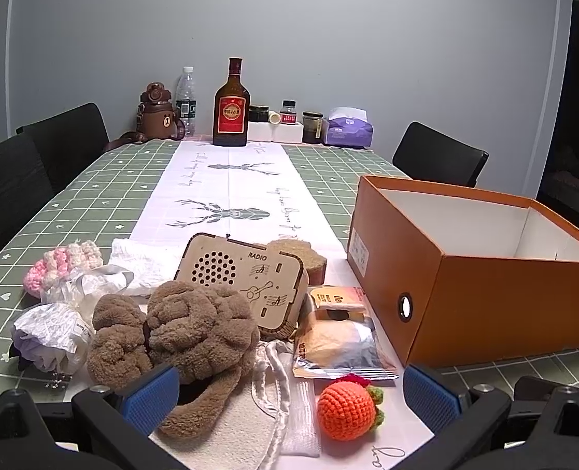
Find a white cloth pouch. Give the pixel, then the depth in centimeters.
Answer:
[284,396], 26.5 centimeters

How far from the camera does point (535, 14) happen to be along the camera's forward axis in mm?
1157

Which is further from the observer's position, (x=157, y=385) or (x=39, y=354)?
(x=39, y=354)

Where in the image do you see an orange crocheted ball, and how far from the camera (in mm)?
(347, 408), 235 mm

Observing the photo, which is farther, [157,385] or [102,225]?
[102,225]

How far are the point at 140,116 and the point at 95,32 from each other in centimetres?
34.7

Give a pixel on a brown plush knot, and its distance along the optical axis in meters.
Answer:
(184, 328), 0.245 meters

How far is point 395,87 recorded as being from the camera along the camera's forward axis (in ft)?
4.062

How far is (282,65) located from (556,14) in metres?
1.224

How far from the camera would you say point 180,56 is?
3.561ft

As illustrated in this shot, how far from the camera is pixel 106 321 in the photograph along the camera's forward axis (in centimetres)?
25.0

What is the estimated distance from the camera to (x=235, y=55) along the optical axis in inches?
43.92

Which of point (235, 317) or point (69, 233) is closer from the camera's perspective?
point (235, 317)

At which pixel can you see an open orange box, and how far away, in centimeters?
(496, 308), 30.7 centimeters

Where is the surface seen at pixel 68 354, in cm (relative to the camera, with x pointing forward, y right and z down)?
(25.0, -16.9, 8.7)

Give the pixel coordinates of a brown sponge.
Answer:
[312,259]

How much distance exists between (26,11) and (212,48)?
0.680 metres

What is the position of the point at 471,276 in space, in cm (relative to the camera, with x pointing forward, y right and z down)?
(28.8, 14.7, 3.1)

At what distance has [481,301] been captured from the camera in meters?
0.301

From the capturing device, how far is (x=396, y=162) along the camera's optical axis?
115.8cm

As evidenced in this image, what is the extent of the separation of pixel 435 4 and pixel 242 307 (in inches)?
52.68

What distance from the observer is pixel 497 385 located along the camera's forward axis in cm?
31.0

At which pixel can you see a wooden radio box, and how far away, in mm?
(246, 281), 336 mm
